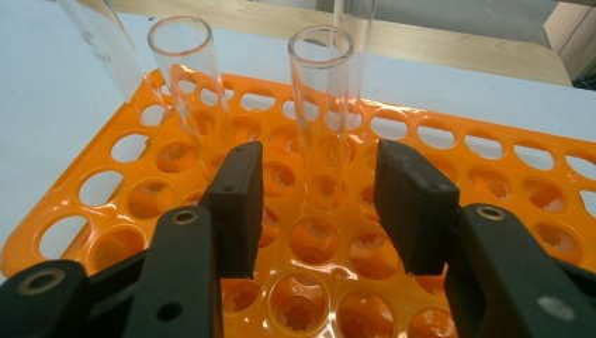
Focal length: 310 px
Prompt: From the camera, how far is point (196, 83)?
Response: Approximately 8.0 cm

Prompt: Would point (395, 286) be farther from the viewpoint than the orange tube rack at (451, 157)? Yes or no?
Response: No

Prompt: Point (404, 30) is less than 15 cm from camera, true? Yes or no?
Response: No

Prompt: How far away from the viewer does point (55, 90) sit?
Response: Approximately 23.1 cm

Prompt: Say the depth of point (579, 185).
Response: Approximately 13.1 cm

